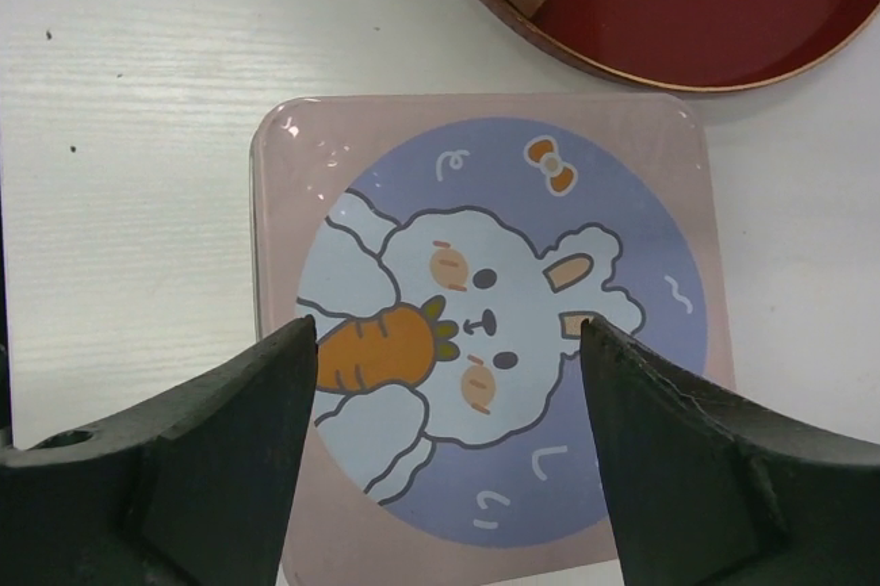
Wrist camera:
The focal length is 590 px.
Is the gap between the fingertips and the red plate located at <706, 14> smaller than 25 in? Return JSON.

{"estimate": true}

